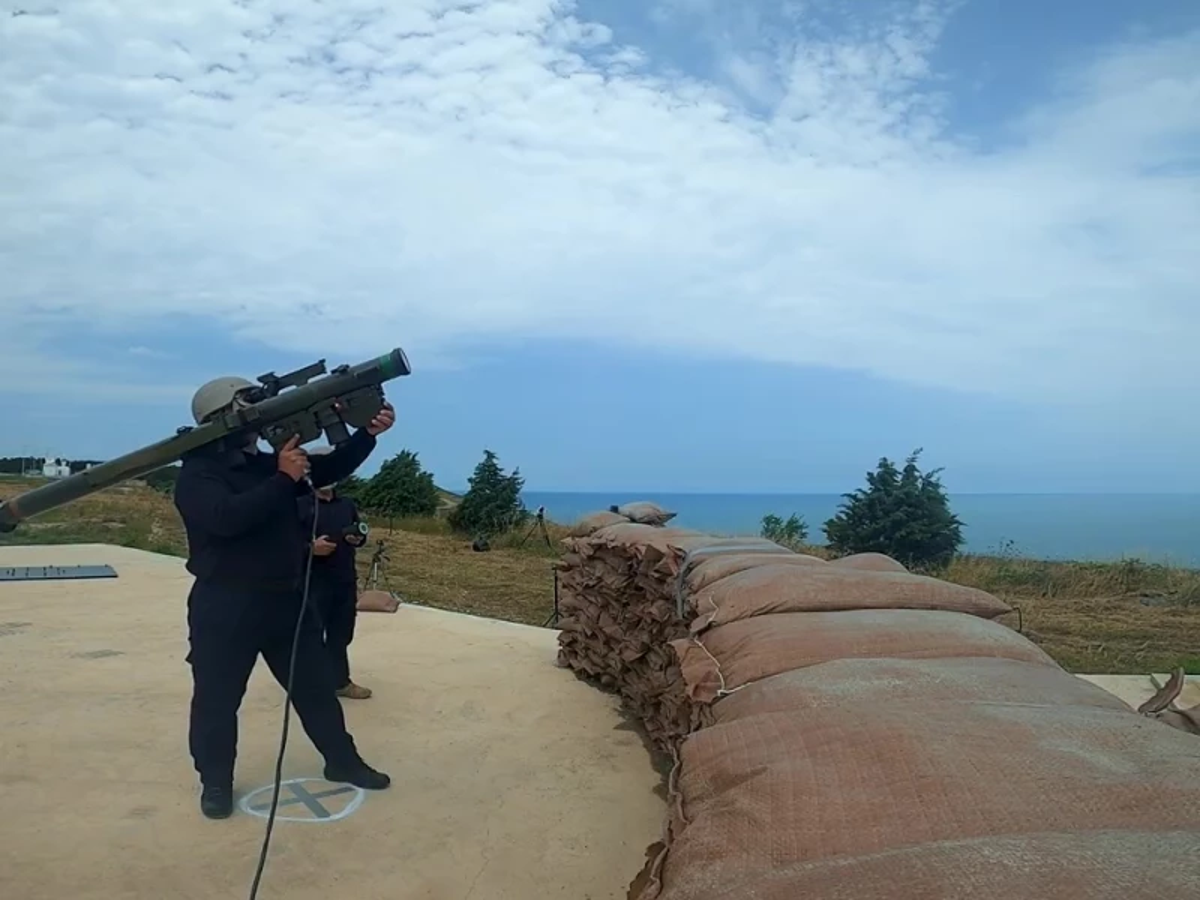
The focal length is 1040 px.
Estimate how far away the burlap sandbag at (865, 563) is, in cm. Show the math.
Opposite edges: (832, 564), (905, 567)
Actual span ≈ 32.1 cm
Span in the image = sqrt((905 - 832)^2 + (567 - 564)^2) = 73 px
Depth = focal length * actual span / span in the image = 1040 * 32.1 / 73 = 457.3 cm
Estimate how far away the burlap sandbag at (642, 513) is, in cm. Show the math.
Opposite edges: (616, 507), (674, 517)
Actual span ≈ 39.8 cm
Span in the image = sqrt((674 - 616)^2 + (517 - 507)^2) = 59 px
Depth = focal length * actual span / span in the image = 1040 * 39.8 / 59 = 701.6 cm
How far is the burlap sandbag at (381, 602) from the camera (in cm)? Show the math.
Opposite edges: (357, 600), (400, 602)
Actual span ≈ 35.1 cm
Span in the image = sqrt((400 - 357)^2 + (602 - 600)^2) = 43 px
Depth = focal length * actual span / span in the image = 1040 * 35.1 / 43 = 848.9 cm
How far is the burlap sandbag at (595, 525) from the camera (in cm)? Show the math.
Opposite edges: (569, 535), (625, 517)
Actual span ≈ 37.6 cm
Span in the image = sqrt((625 - 569)^2 + (535 - 517)^2) = 59 px
Depth = focal length * actual span / span in the image = 1040 * 37.6 / 59 = 662.8 cm
